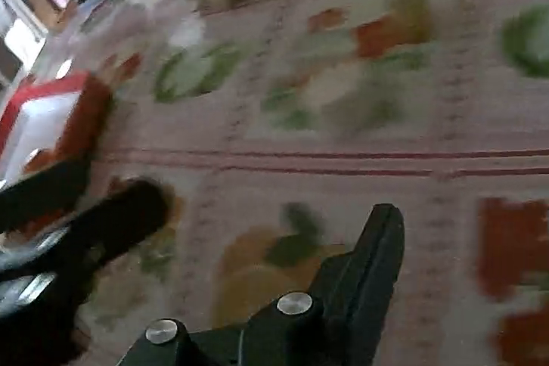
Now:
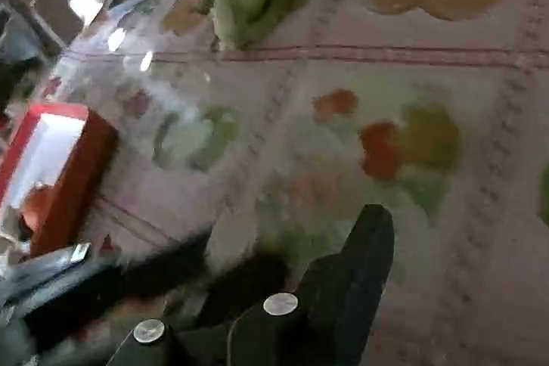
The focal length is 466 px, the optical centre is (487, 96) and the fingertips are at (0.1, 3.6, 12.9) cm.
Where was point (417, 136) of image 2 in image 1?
[399, 26]
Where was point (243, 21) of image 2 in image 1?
out of view
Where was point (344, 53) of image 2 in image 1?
out of view
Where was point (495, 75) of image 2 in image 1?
out of view
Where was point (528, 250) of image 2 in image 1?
[498, 80]
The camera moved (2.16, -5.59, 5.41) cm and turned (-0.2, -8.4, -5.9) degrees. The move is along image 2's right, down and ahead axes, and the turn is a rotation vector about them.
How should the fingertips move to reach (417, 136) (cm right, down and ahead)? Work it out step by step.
Match in image 1: (399, 26)
Lens distortion: small
Corrected for the turn = (399, 26) rotated by (0.2, 8.4, 5.9) degrees = (476, 20)
Parallax in y = 20 − 136 = -116 px
Pixels from centre = 20 − 96 = -76 px
Depth = (focal length × move down − pixels from centre × move ahead) / parallax = (466 × (-5.59) − (-76) × 5.41) / (-116) = (-2604.94 − (-411.16)) / (-116) = -2193.78 / (-116) = 18.9 cm
Right of the camera = (x − centre x) × depth / focal length = (417 − 487) × 18.9 / 466 = -2.8 cm
Down from the camera = (y − centre y) × depth / focal length = (136 − 96) × 18.9 / 466 = 1.6 cm
Offset = (right, down, depth) − fingertips = (-2.8, 1.6, 18.9) − (0.1, 3.6, 12.9) = (-2.9, -2.0, 6.0) cm
Between the fingers? no
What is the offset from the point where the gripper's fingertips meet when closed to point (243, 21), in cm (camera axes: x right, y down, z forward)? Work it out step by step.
Match in image 1: out of view, so can't triangulate
Depth by eye ≈ 24.3 cm
Right of the camera ≈ -14.2 cm
Down from the camera ≈ -4.4 cm
Offset = (right, down, depth) − fingertips = (-14.2, -4.4, 24.3) − (0.1, 3.6, 12.9) = (-14.3, -8.0, 11.4) cm
Between the fingers? no
